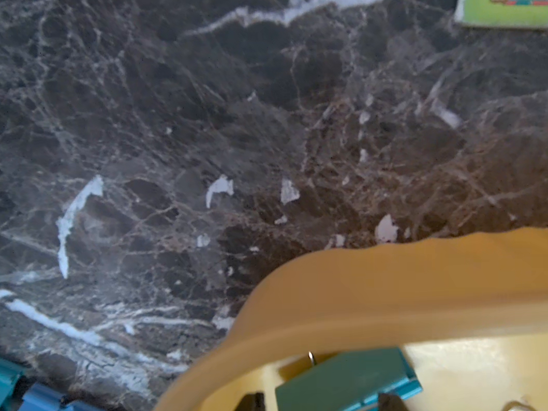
Operator: What's the camera's distance to the spot at (530, 73)?
Robot: About 10.0 cm
Operator: Give me the range from the camera to the spot at (162, 179).
Robot: About 12.8 cm
Operator: Report the depth value at the teal clip at (344, 390).
Robot: About 11.8 cm
Operator: How far does the spot at (212, 111) lie from the point of view of this shot?
Robot: About 11.9 cm
Operator: Tell me the distance from the viewpoint to the spot at (113, 20).
Robot: About 11.7 cm
